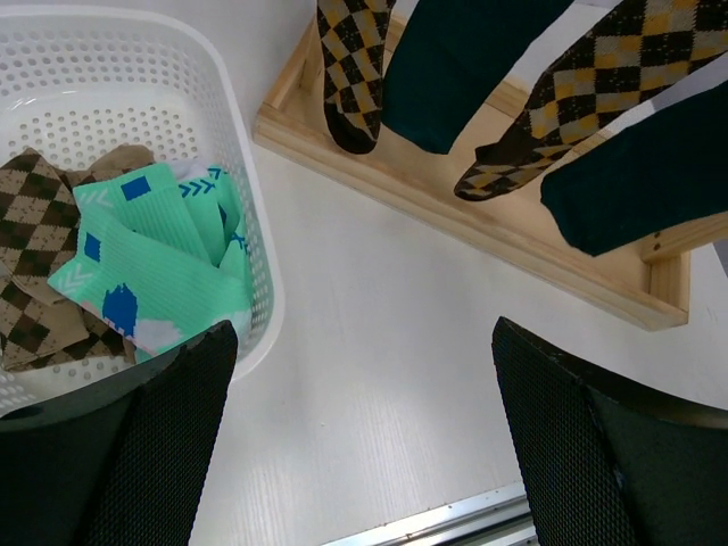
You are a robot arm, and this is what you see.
[INFO] the mint-green sock located at <159, 273> distance to camera: 34.4 cm
[INFO] the surface at <597, 66> depth (from camera): 28.3 cm
[INFO] the surface at <538, 63> observed depth: 68.8 cm
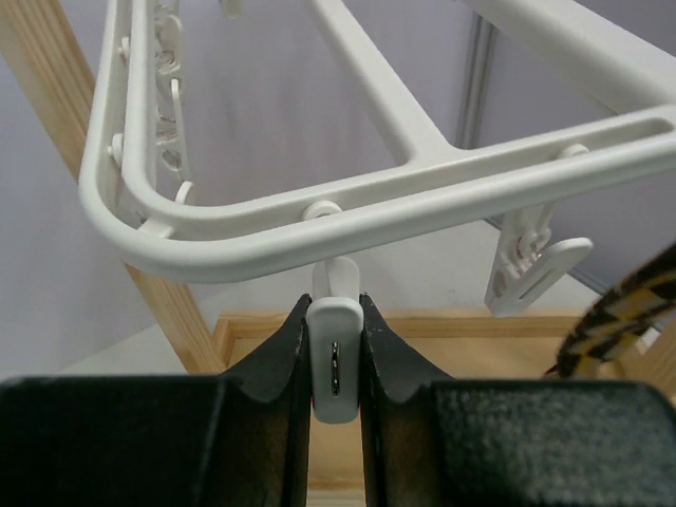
[INFO] the clip located at <335, 372> distance to camera: 11.5 cm
[INFO] the surface at <233, 196> depth (from camera): 60.0 cm
[INFO] the surface at <230, 184> observed depth: 58.6 cm
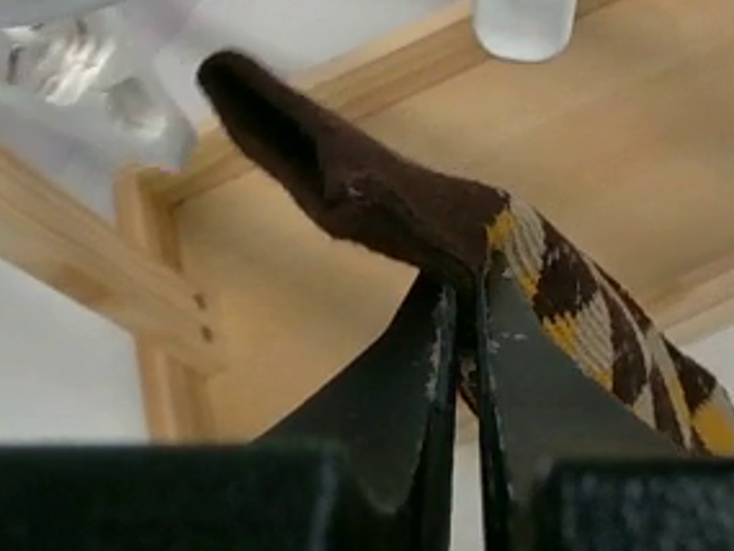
[INFO] the surface at <112, 238> distance to camera: 53.0 cm
[INFO] the sock located at <395, 204> depth (from camera): 14.4 cm
[INFO] the surface at <333, 426> observed depth: 8.7 cm
